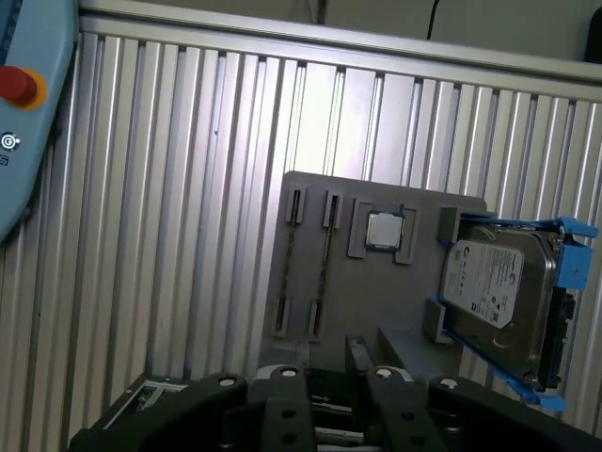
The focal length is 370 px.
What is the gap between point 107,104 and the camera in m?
0.37

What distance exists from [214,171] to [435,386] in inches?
12.16

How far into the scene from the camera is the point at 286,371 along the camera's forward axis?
4.60 inches

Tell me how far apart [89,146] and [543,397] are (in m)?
0.43

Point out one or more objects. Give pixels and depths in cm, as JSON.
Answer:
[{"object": "grey fixture", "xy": [310, 188], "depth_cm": 36.4}, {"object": "processor chip", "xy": [385, 231], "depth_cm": 35.8}, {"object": "hard drive", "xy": [494, 288], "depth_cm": 27.9}]

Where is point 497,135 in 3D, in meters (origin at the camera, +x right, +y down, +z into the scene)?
(0.197, -0.096, 0.372)

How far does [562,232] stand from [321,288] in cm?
20.8

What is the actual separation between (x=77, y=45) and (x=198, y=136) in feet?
0.48

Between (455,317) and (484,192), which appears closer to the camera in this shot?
(455,317)

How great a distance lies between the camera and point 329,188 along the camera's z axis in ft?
1.20

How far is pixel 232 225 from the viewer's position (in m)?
0.38

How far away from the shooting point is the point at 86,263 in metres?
0.38

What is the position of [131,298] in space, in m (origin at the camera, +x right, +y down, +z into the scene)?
(-0.175, 0.069, 0.378)

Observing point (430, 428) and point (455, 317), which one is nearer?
point (430, 428)

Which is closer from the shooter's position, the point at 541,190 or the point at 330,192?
the point at 330,192

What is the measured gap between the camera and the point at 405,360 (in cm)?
29.1

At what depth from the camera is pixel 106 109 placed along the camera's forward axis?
366 mm

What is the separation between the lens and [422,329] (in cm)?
37.5
